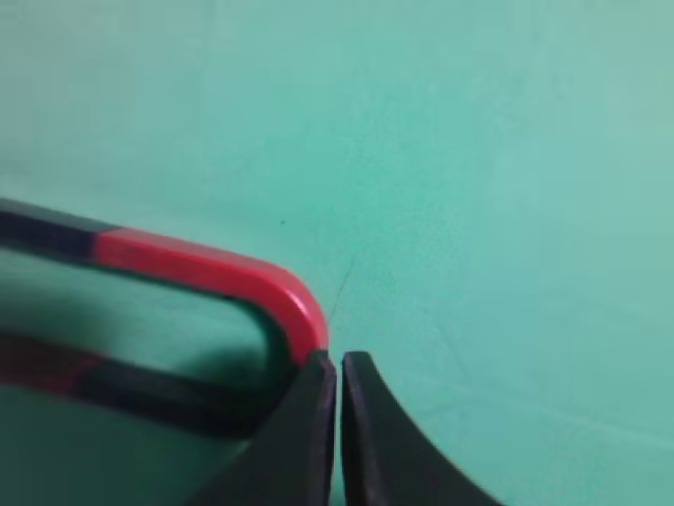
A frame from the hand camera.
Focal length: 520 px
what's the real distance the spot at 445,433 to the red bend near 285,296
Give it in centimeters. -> Roughly 8.1 centimeters.
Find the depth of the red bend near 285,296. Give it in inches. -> The depth is 6.6 inches.
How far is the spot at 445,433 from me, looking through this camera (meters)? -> The spot at 445,433 sits about 0.190 meters away.
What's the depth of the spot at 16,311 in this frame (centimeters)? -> The depth is 19.8 centimeters.
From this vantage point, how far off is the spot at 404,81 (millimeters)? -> The depth is 173 millimeters.
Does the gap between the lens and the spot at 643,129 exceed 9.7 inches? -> no
